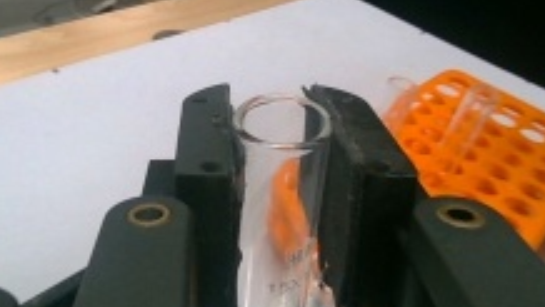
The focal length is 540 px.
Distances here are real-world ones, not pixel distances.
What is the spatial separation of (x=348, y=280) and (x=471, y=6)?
1.241 metres

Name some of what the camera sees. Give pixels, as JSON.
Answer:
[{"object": "clear glass test tube", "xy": [281, 200]}]

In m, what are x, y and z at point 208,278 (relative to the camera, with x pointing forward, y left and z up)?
(0.084, 0.010, -0.019)

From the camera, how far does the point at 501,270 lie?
2.59 inches

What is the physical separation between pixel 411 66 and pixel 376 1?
2.872 ft

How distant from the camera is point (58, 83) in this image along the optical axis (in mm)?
411

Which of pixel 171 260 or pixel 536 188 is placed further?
pixel 536 188

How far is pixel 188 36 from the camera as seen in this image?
517 mm

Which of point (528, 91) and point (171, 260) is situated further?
point (528, 91)

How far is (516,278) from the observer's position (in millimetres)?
65

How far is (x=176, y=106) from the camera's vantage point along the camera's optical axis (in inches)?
16.59

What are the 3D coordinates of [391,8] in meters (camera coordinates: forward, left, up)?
(1.352, -0.288, 0.357)

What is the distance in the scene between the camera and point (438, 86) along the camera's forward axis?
434 mm

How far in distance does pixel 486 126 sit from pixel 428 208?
34.7 cm

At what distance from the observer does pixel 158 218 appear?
0.243ft

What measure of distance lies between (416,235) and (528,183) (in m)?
0.310

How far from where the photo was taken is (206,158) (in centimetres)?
8.3

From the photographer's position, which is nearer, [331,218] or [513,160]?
[331,218]
